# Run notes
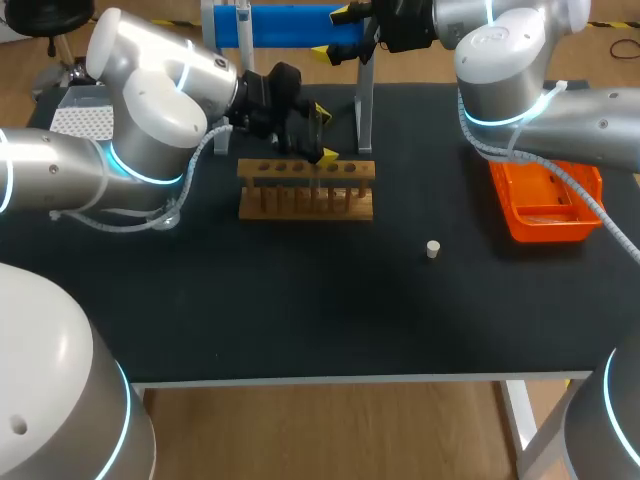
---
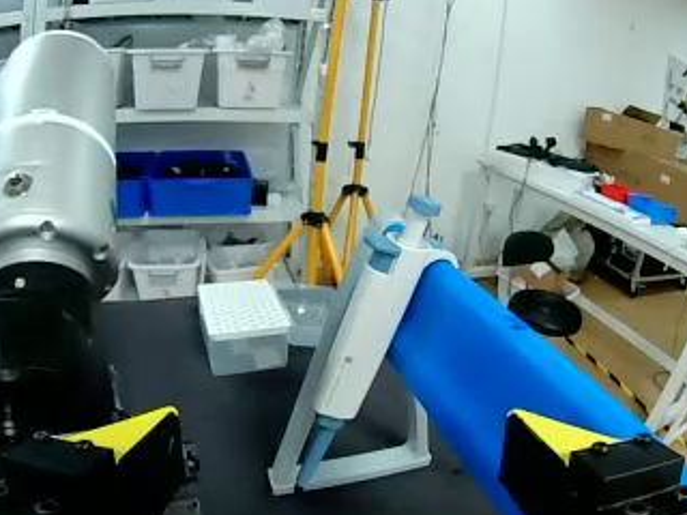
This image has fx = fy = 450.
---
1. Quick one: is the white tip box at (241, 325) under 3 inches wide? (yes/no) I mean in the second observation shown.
no
